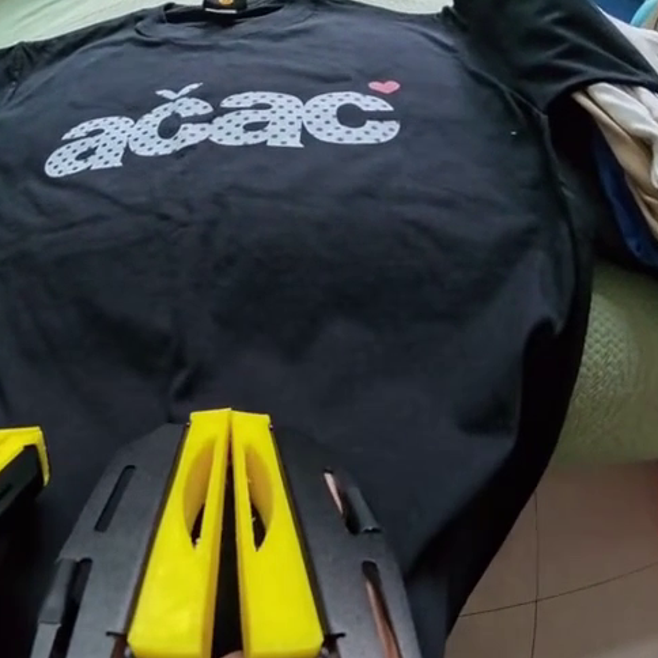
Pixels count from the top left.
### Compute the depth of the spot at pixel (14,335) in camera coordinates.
It's about 8.7 in away.

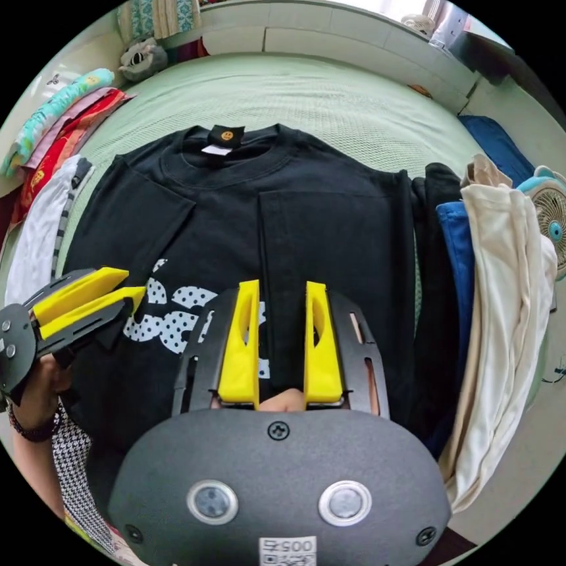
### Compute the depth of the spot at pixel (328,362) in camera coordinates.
It's about 2.7 in away.

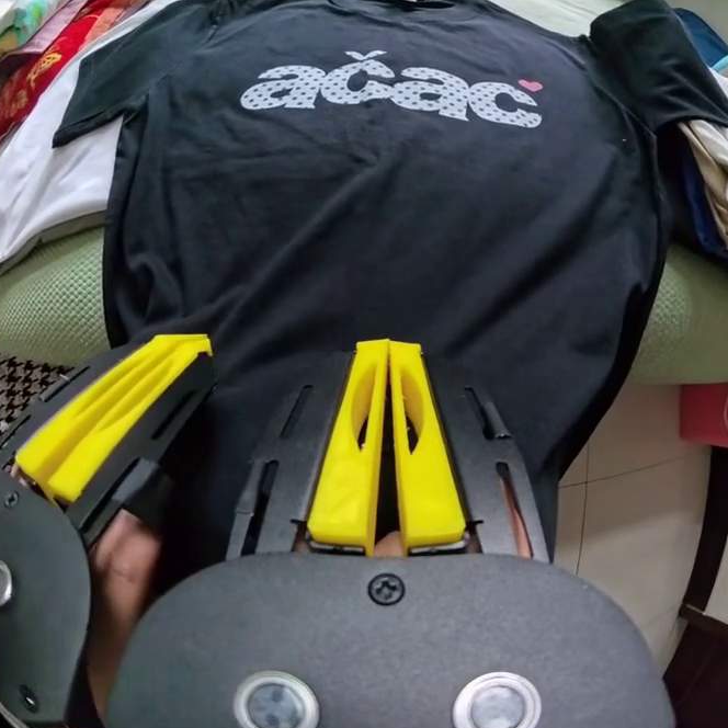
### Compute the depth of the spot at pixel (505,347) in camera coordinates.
It's about 7.9 in away.

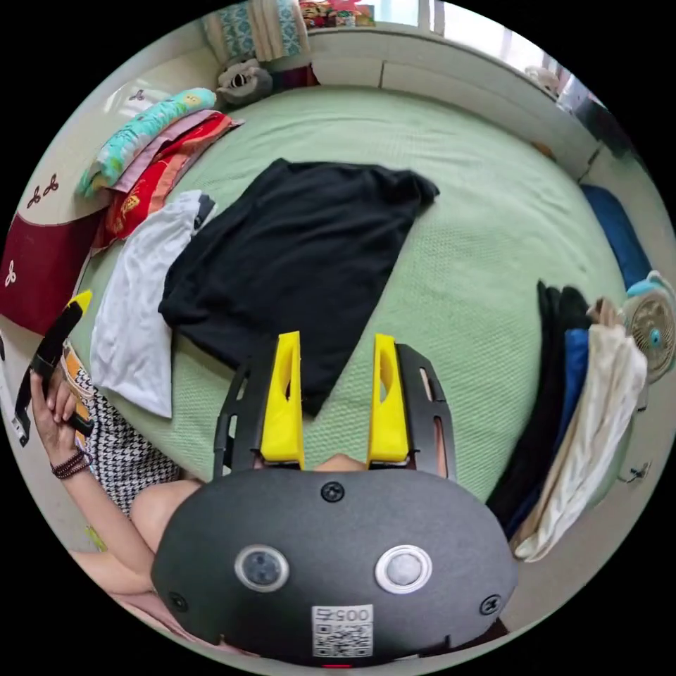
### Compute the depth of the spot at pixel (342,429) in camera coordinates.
It's about 9.3 in away.

